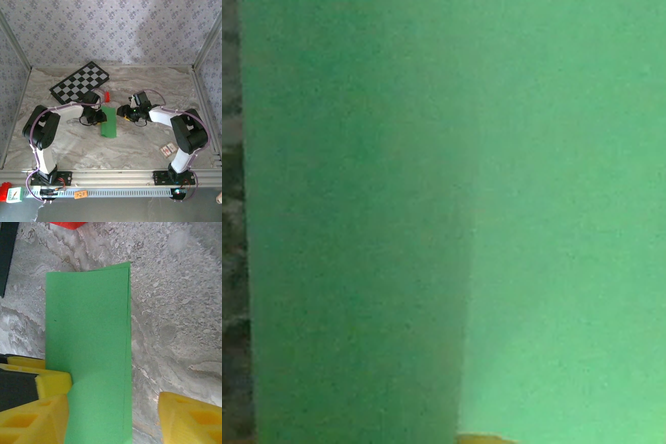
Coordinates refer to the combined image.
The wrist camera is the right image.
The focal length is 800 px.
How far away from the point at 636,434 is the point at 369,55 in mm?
100

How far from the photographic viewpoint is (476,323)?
4.10 inches

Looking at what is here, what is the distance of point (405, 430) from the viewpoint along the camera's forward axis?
0.073 meters

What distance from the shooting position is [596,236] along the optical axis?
11.3 centimetres

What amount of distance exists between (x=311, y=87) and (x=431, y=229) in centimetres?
1.6

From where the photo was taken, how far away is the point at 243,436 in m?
0.096

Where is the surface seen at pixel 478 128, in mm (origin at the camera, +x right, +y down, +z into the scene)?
(4, -11, 91)

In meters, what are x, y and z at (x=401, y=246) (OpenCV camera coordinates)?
(-0.004, 0.002, 0.068)

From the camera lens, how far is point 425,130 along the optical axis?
2.62 inches

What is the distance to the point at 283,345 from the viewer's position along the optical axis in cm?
7.0

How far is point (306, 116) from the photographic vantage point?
63mm

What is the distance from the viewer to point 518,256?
0.342ft
